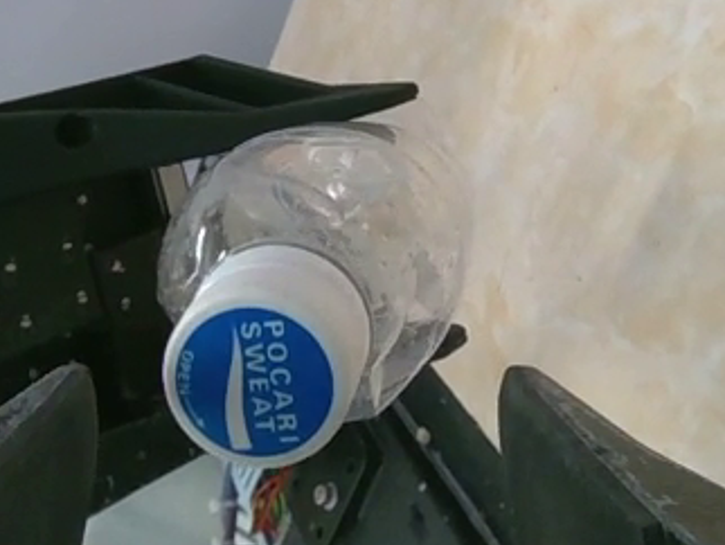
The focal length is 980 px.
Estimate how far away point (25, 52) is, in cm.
73.4
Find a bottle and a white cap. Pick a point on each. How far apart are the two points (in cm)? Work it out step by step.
Bottle: at (287, 264), depth ~ 15.8 cm
White cap: at (266, 347), depth ~ 14.8 cm
Offset across the image ~ 1.3 cm
Depth offset = 15.8 - 14.8 = 1.0 cm
Straight-line distance = sqrt(offset across the image**2 + depth offset**2) = sqrt(1.3**2 + 1.0**2) = 1.6 cm
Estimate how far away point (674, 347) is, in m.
0.326
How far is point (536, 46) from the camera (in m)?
0.433
